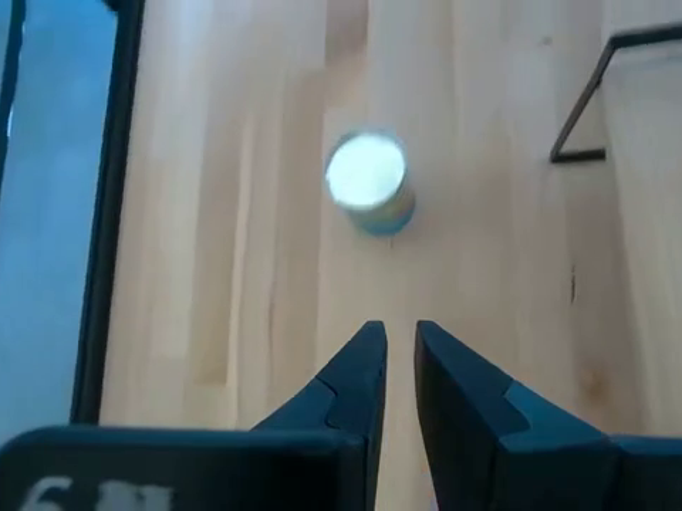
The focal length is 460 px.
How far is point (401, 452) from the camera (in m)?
0.42
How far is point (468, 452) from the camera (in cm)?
6.8
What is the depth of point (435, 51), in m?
0.48
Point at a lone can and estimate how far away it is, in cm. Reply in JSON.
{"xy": [368, 180], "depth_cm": 37.2}
